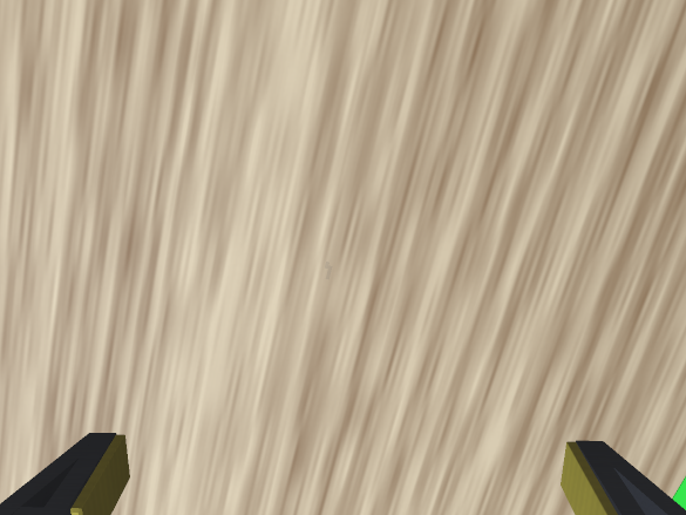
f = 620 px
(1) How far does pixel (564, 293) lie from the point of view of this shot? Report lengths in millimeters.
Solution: 107 millimeters
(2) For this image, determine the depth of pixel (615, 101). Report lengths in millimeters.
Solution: 98 millimeters
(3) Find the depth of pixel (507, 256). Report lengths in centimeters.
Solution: 10.5 centimeters
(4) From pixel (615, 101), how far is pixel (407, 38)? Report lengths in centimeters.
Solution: 3.4 centimeters
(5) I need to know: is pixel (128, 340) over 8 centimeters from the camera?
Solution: yep
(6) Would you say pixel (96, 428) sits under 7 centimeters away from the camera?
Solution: nope
